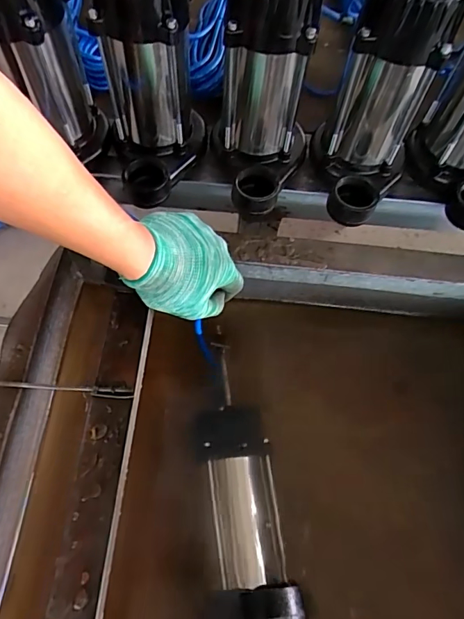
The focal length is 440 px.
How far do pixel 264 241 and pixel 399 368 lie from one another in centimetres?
25.2

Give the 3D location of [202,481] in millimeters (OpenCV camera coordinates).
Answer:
(-36, 206, 539)

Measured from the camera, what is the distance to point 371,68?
443 millimetres

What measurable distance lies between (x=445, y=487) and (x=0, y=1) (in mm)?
697

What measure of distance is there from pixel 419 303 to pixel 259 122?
30.9 centimetres

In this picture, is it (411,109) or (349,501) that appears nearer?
(411,109)

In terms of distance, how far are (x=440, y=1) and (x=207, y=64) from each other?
1.058 ft

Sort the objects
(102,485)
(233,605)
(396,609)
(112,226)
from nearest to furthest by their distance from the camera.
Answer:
(112,226), (102,485), (233,605), (396,609)

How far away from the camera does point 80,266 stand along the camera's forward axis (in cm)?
54.9

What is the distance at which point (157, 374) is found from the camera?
0.630 meters

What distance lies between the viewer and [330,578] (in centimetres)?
56.0

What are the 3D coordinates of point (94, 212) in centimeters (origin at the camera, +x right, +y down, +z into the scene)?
(-10.6, -7.5, 33.3)

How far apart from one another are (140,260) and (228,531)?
0.320m

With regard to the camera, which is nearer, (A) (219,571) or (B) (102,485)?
(B) (102,485)

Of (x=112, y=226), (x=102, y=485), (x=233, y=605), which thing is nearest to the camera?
(x=112, y=226)

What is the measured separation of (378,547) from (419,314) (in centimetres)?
29.9

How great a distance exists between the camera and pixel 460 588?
1.681ft

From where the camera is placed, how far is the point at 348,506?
0.584 meters

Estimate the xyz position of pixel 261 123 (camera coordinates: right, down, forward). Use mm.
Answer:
(36, -231, 539)

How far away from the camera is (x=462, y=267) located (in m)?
0.535

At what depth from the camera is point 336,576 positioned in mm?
559

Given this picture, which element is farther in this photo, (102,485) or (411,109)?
(411,109)

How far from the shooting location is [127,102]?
50.7 centimetres
